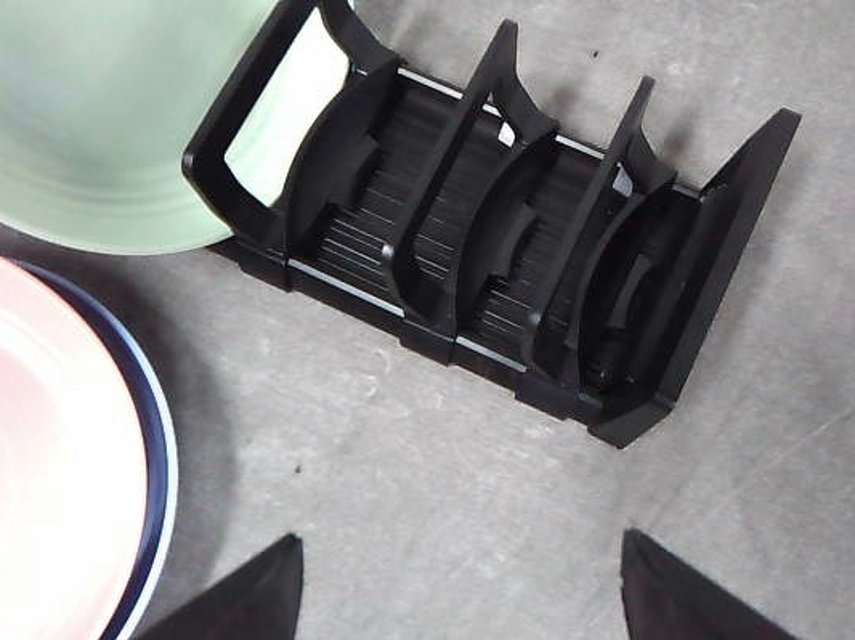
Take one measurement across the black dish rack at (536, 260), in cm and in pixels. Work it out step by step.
Physical size ≈ 18.6 cm
Edges: (234, 70), (725, 288)
Size in the image = √((725 - 234)² + (288 - 70)²) = 537 px
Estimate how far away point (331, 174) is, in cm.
31.4
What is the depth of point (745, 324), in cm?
31.4
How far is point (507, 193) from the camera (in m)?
0.312
